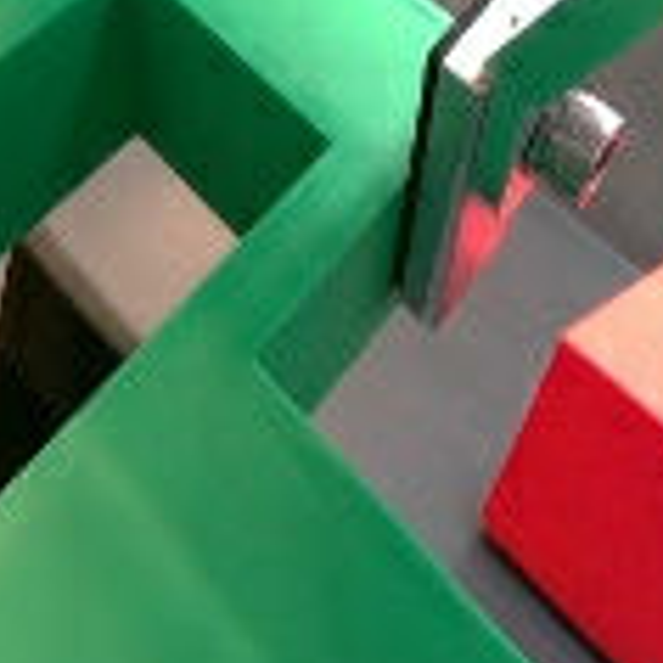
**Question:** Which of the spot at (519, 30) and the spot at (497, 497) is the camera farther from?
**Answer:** The spot at (497, 497).

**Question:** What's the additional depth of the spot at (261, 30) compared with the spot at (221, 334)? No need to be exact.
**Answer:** About 3 centimetres.

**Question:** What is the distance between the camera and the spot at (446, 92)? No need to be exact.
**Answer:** About 11 centimetres.

